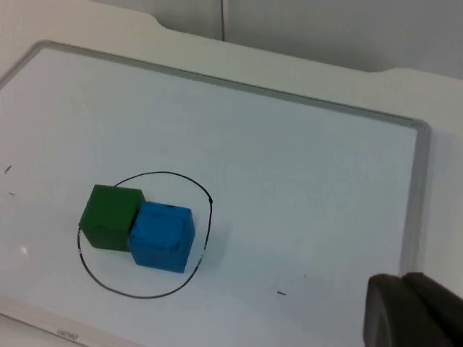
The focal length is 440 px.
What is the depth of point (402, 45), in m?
0.625
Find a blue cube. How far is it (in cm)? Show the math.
Pixel: (161, 236)
Edges: (155, 268), (167, 205)
Size in pixels = sqrt((167 - 155)^2 + (268 - 205)^2) = 64 px
Actual size ≈ 6.5 cm
Distance = focal length * actual size / size in pixels = 440 * 6.5 / 64 = 44.7 cm
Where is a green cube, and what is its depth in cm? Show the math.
Pixel: (110, 213)
Edges: (99, 248), (120, 187)
Size in pixels = sqrt((120 - 99)^2 + (248 - 187)^2) = 65 px
Actual size ≈ 6.7 cm
Distance = focal length * actual size / size in pixels = 440 * 6.7 / 65 = 45.4 cm
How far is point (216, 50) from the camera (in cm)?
67.3
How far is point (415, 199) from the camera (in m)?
0.493
